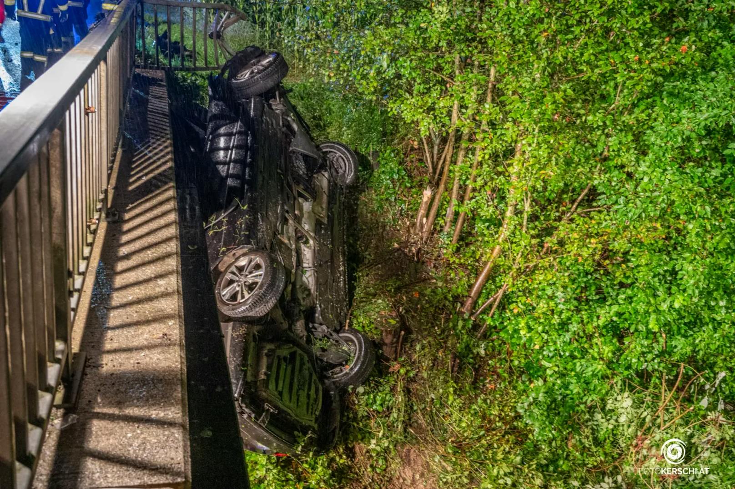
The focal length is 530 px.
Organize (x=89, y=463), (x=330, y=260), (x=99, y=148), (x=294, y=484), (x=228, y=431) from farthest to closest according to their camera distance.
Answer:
(x=330, y=260) → (x=294, y=484) → (x=99, y=148) → (x=228, y=431) → (x=89, y=463)

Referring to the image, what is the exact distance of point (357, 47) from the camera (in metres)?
9.09

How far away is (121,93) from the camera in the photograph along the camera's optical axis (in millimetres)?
4383

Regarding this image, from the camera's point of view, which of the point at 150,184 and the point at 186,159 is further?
the point at 186,159

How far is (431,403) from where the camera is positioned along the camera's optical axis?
806cm

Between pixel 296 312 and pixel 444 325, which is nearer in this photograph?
pixel 296 312

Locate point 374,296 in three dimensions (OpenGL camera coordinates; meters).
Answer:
(0.12, -0.85, -8.64)

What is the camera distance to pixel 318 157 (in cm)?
774

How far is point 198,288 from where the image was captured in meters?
3.28

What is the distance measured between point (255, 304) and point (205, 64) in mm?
5221

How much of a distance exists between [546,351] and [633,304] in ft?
4.71

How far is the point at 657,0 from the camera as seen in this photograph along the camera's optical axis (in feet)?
20.1

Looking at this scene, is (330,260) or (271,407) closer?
(271,407)

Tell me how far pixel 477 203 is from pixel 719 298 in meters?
3.51

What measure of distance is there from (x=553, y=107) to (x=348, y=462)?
5.21 m

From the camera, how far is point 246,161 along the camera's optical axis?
625 centimetres

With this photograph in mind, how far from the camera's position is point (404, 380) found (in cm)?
819

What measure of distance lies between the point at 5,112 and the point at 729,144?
7442mm

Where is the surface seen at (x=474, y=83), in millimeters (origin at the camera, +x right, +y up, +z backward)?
(1545, 2317, -7629)

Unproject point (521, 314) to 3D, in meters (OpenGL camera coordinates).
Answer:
(2.46, -1.11, -8.47)

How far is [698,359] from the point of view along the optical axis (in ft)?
24.9

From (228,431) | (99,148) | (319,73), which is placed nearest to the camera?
(228,431)

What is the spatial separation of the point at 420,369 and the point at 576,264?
286 centimetres
